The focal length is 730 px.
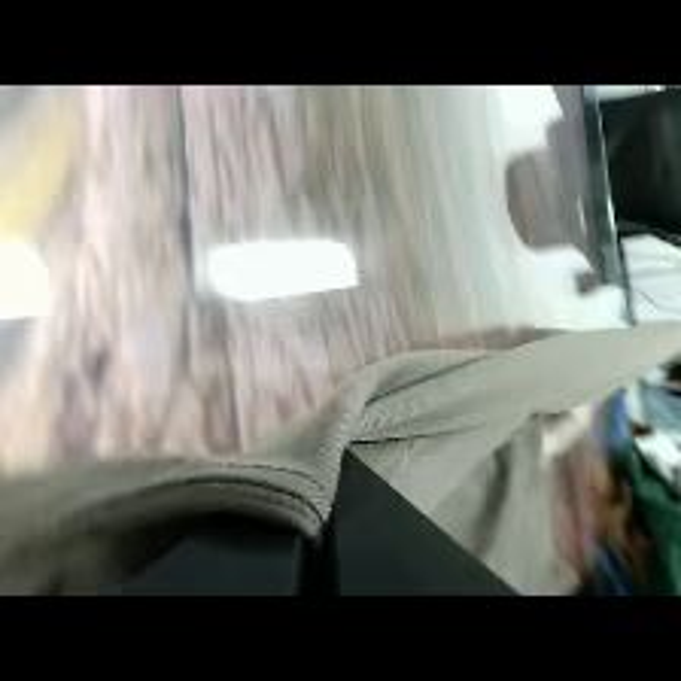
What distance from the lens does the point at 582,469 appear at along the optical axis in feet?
2.94

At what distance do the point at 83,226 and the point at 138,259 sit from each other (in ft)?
0.10

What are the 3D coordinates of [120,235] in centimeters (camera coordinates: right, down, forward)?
(-8.9, -5.3, 33.1)

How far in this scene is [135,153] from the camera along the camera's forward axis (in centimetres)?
34.3

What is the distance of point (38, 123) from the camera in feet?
0.99

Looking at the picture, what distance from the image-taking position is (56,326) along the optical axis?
0.30 metres

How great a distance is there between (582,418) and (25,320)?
2.543ft

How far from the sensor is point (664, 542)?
0.90m

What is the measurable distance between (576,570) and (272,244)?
60.8 centimetres

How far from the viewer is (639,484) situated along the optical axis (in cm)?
94.0

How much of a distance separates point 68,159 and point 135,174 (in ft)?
0.12

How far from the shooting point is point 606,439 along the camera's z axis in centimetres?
99.8

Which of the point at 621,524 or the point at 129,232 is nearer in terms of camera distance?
the point at 129,232

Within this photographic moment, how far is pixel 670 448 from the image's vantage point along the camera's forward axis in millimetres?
984

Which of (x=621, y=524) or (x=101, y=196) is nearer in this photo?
(x=101, y=196)

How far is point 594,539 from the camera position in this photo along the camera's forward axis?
915 mm

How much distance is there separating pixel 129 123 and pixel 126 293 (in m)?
0.08

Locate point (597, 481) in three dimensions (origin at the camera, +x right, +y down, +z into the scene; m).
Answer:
(0.359, 0.166, 0.935)

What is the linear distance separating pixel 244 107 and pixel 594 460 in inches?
28.50

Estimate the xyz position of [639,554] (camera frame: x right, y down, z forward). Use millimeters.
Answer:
(408, 256, 921)
